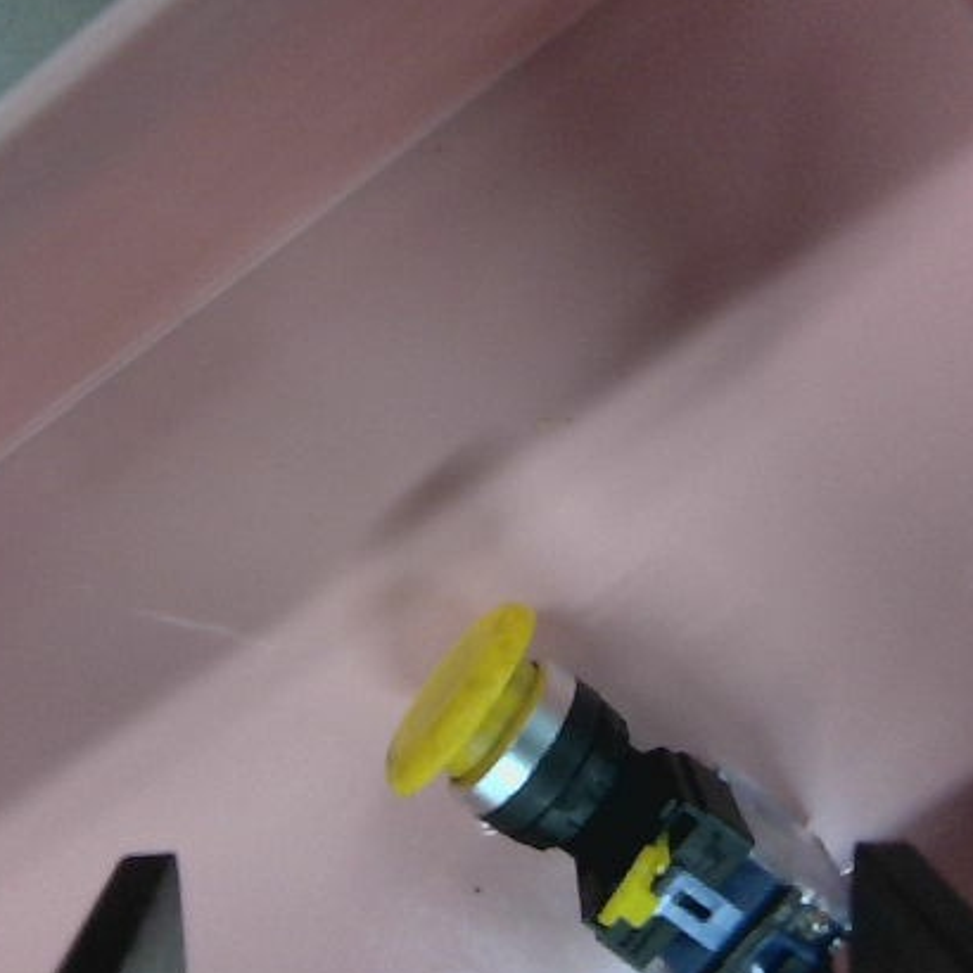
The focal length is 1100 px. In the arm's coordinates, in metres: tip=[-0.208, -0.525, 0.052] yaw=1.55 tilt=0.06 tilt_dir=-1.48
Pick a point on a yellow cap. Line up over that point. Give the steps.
Yellow cap: pixel (482, 689)
Going straight down, the gripper lands at: (509, 817)
Error right in the image ≈ -0.003 m
Error up in the image ≈ 0.022 m
Image right, in the arm's axes = (cos(yaw), sin(yaw)) = (cos(1.55), sin(1.55)) = (0.021, 1.000)
Image up, in the arm's axes = (-sin(yaw), cos(yaw)) = (-1.000, 0.021)
Move = error right × image right + error up × image up = -0.003 × (0.021, 1.000) + 0.022 × (-1.000, 0.021) = (-0.022, -0.003) m
Goal = tip + move = (-0.208, -0.525) + (-0.022, -0.003) = (-0.230, -0.528) m
Length of the move = √((-0.022)² + (-0.003)²) = 0.022 m
Lined up to begin with (within 0.02 m)? 0.022 ≥ 0.02, so no
